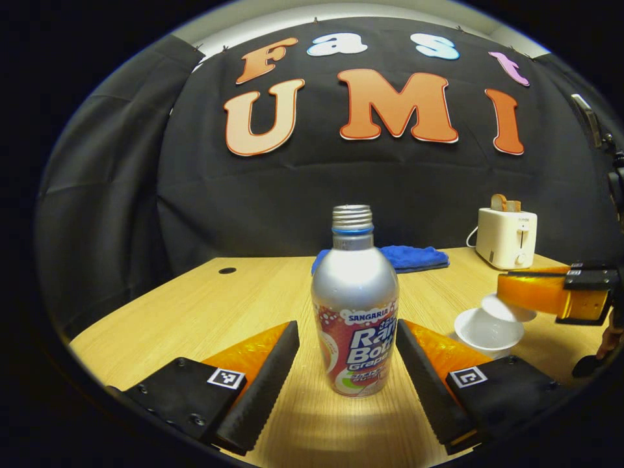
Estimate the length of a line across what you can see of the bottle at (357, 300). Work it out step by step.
Real size ≈ 5.2 cm
Edge pixels: (312, 300), (397, 300)
Size in pixels = 397 − 312 = 85 px
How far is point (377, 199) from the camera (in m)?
0.56
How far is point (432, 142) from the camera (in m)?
0.50
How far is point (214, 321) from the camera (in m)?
0.26
